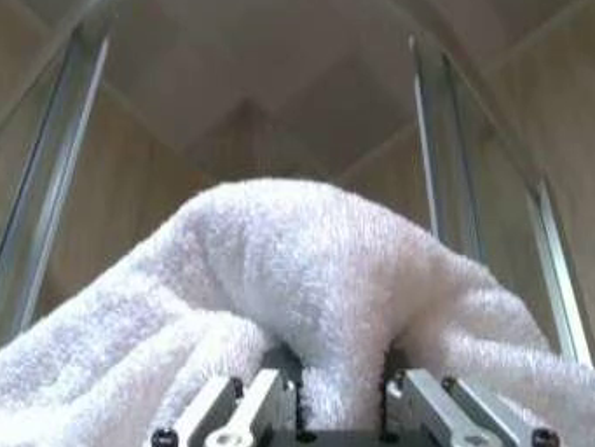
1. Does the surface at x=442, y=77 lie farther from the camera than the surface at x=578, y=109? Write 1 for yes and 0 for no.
0
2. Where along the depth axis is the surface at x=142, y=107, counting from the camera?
The z-distance from the camera to the surface at x=142, y=107 is 5.2 feet.
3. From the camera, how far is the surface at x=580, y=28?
The distance from the camera to the surface at x=580, y=28 is 4.3 feet.
